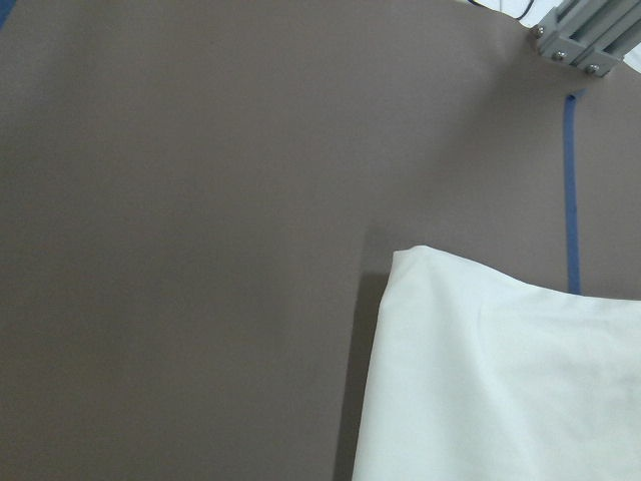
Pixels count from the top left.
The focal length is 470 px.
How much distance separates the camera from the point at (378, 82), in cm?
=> The point at (378, 82) sits about 33.4 cm away.
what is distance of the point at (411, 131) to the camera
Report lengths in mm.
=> It's 327 mm away.
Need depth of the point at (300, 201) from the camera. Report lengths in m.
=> Around 0.287 m.
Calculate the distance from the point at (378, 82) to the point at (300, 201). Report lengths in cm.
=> About 11.4 cm apart.
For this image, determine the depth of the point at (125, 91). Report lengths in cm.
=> Looks like 28.0 cm.
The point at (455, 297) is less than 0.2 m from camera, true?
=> nope
